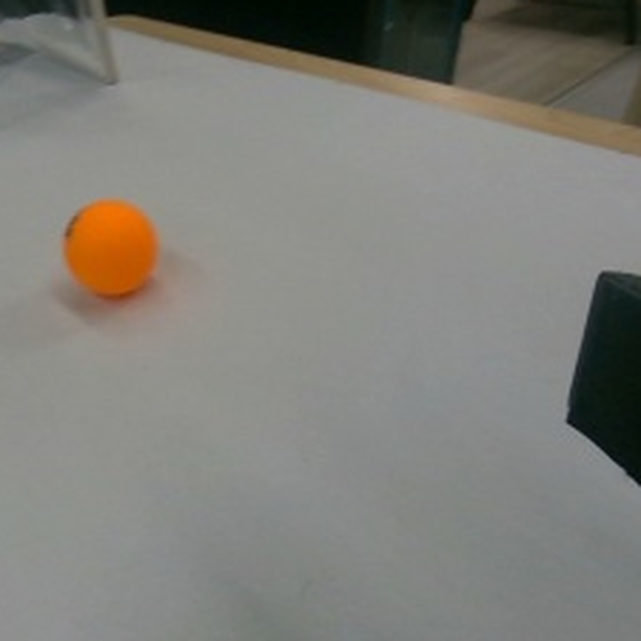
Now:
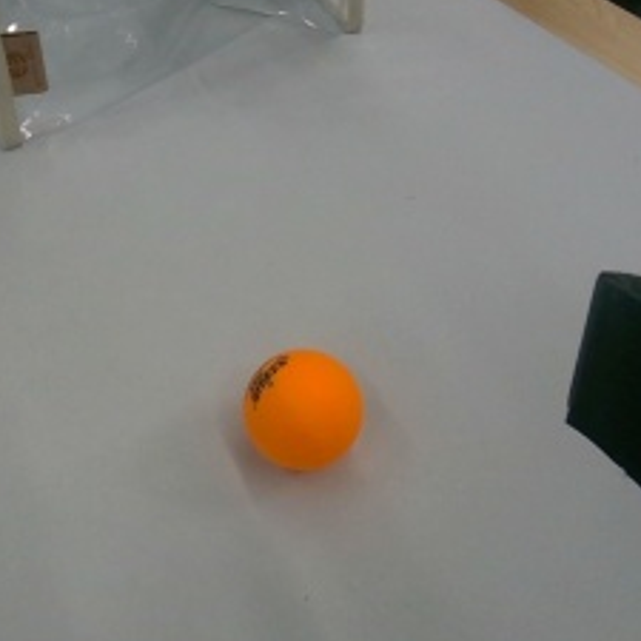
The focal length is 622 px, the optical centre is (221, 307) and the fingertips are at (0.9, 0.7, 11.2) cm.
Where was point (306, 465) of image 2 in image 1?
[120, 287]
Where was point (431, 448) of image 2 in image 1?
[221, 272]
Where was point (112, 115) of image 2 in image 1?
out of view
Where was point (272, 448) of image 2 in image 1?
[89, 276]
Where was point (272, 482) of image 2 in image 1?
[101, 314]
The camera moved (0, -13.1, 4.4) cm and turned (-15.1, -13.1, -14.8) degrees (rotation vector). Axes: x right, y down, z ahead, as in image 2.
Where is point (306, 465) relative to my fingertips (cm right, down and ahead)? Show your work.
Match in image 1: (120, 287)
Lens distortion: small
Without the rotation = (120, 287) rotated by (15.1, 13.1, 14.8) degrees = (292, 112)
Shift in y = 112 − 465 = -353 px
Pixels from centre = 112 − 307 = -195 px
Depth = (focal length × move down − pixels from centre × move ahead) / shift = (622 × (-13.1) − (-195) × 4.4) / (-353) = (-8148.2 − (-858)) / (-353) = -7290.2 / (-353) = 20.7 cm
Right of the camera = (x − centre x) × depth / focal length = (306 − 221) × 20.7 / 622 = 2.8 cm
Down from the camera = (y − centre y) × depth / focal length = (465 − 307) × 20.7 / 622 = 5.3 cm
Offset = (right, down, depth) − fingertips = (2.8, 5.3, 20.7) − (0.9, 0.7, 11.2) = (1.9, 4.6, 9.5) cm
If I closed now, would that point be between the fingertips? no
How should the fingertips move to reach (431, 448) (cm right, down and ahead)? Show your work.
Match in image 1: (221, 272)
Lens distortion: small
Without the rotation = (221, 272) rotated by (15.1, 13.1, 14.8) degrees = (401, 119)
Shift in y = 119 − 448 = -329 px
Pixels from centre = 119 − 307 = -188 px
Depth = (focal length × move down − pixels from centre × move ahead) / shift = (622 × (-13.1) − (-188) × 4.4) / (-329) = (-8148.2 − (-827.2)) / (-329) = -7321 / (-329) = 22.3 cm
Right of the camera = (x − centre x) × depth / focal length = (431 − 221) × 22.3 / 622 = 7.5 cm
Down from the camera = (y − centre y) × depth / focal length = (448 − 307) × 22.3 / 622 = 5.1 cm
Offset = (right, down, depth) − fingertips = (7.5, 5.1, 22.3) − (0.9, 0.7, 11.2) = (6.6, 4.4, 11.1) cm
If I closed now, would that point be between the fingertips? no
